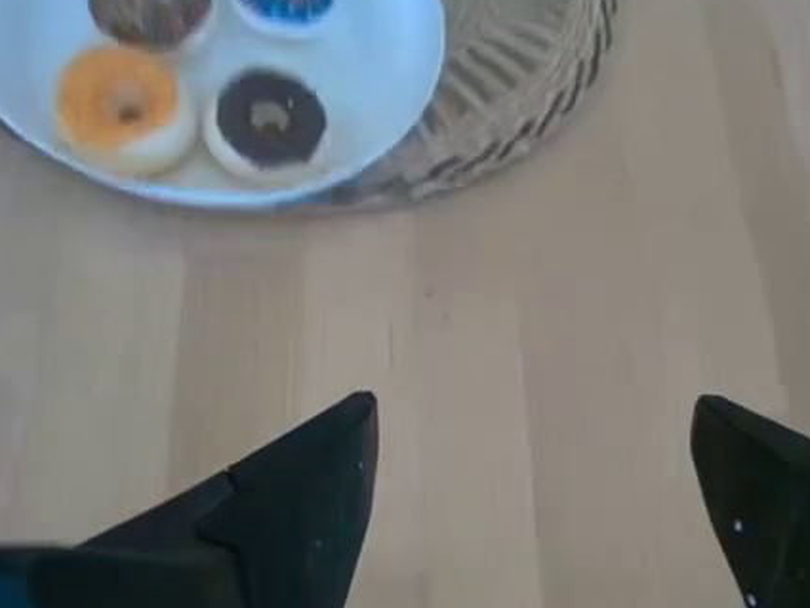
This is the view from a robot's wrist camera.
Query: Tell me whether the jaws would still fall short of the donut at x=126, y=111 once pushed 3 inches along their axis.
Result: Yes
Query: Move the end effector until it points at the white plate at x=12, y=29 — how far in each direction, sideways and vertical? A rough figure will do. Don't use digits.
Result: Left by eight inches and up by three inches
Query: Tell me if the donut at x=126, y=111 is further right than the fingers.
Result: No
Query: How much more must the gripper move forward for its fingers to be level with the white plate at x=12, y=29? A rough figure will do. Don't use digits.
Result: Seven inches
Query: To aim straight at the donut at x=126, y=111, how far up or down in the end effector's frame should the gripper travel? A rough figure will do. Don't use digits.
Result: Up by two inches
